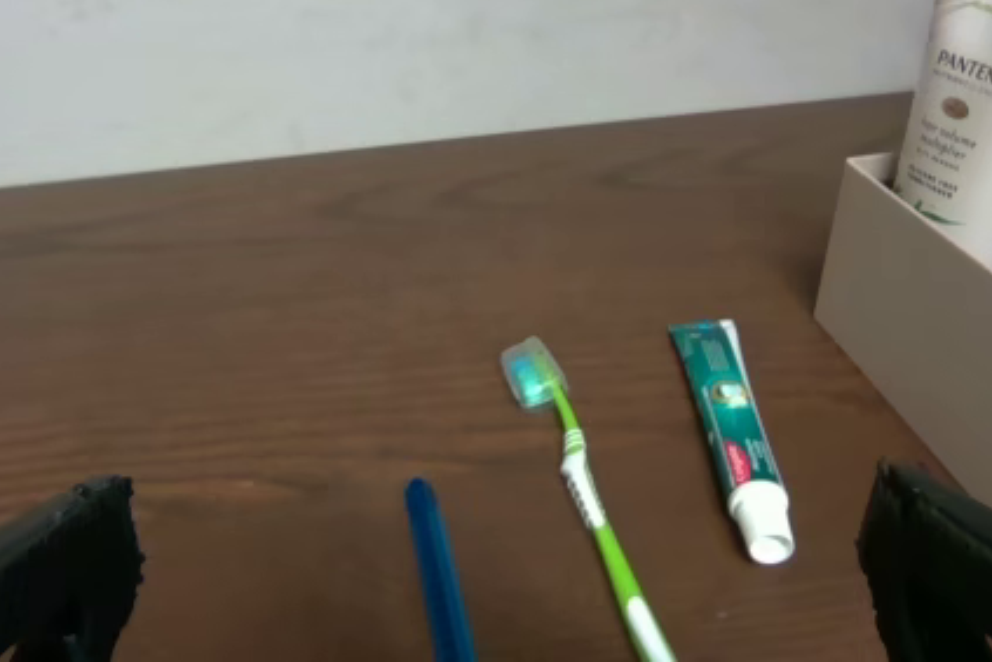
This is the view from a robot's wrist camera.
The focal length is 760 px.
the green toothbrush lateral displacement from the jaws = right 0.02 m
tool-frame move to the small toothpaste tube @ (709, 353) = right 0.10 m; down 0.13 m; forward 0.23 m
